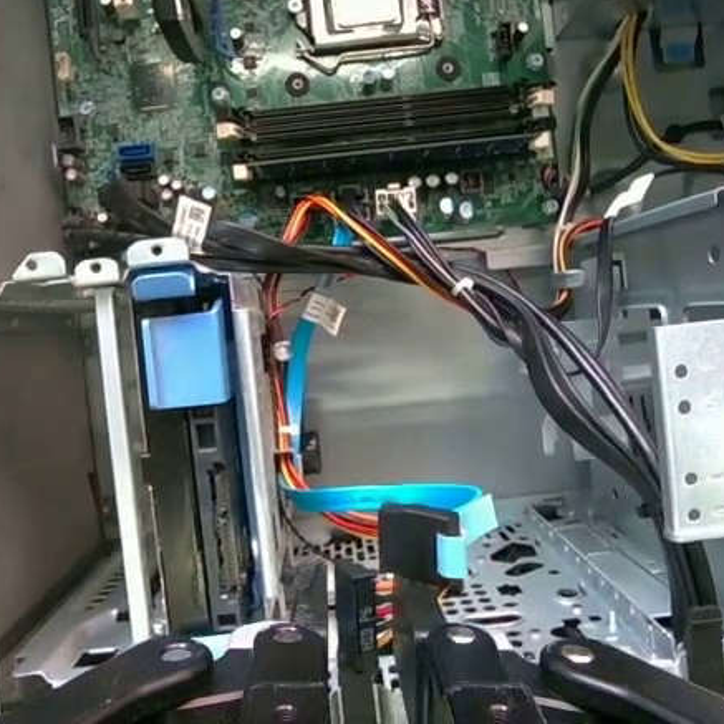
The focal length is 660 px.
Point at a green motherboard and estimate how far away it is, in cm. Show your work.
Location: (358, 65)
Edges: (57, 82), (549, 82)
Size in pixels = 549 − 57 = 492 px
Real size ≈ 24.5 cm
Depth = focal length × real size ÷ size in pixels = 660 × 24.5 ÷ 492 = 32.9 cm
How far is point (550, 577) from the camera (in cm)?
26.6
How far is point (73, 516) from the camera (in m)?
0.296
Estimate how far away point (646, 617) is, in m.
0.206
